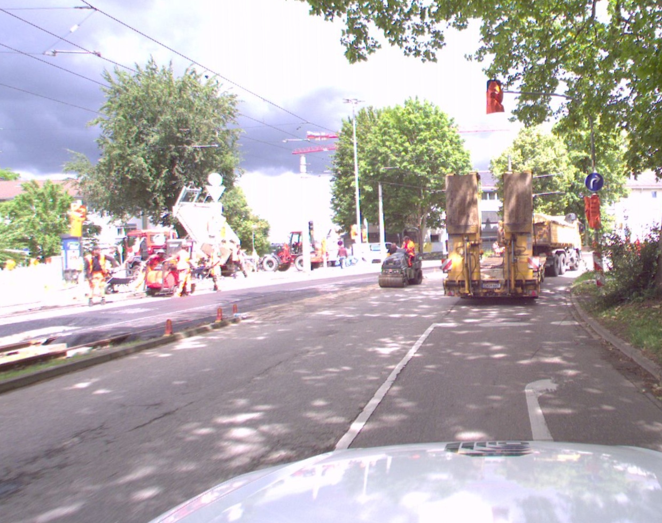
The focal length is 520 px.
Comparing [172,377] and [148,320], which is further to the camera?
[148,320]

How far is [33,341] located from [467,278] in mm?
8793

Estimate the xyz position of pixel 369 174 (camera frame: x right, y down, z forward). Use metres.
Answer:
(3.60, -7.51, 46.12)

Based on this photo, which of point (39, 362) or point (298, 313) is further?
point (298, 313)

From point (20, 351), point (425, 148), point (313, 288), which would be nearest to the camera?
point (20, 351)

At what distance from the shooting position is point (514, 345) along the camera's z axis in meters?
7.64

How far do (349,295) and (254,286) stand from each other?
746cm

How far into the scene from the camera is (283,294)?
19.1m

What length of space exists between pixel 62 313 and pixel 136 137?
3985cm

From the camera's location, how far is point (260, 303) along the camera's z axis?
53.8ft

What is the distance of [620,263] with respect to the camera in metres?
9.57

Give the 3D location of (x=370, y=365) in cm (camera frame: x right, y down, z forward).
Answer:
(57, 137, 705)

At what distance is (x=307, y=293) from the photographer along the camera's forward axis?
19118 millimetres

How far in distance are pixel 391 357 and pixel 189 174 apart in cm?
4706

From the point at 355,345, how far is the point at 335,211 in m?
49.1

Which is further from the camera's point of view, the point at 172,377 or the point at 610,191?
the point at 610,191

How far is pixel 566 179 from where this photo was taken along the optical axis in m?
51.0

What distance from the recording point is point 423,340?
28.4ft

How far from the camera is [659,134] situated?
409 inches

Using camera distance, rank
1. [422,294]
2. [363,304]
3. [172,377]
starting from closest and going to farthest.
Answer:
[172,377] < [363,304] < [422,294]

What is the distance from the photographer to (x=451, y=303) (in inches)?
536

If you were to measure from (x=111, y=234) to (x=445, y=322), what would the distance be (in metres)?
57.5

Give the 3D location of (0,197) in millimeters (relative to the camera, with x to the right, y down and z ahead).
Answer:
(-32077, -6594, 64752)
